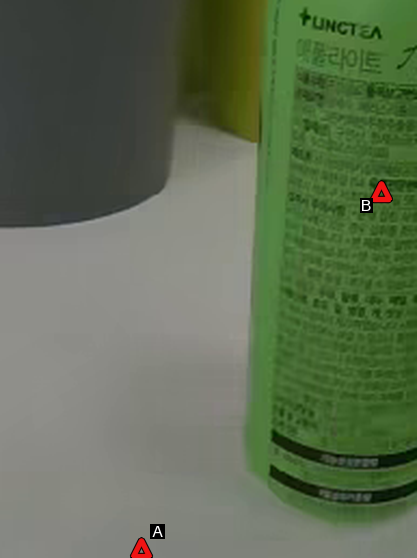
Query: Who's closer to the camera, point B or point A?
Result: point B
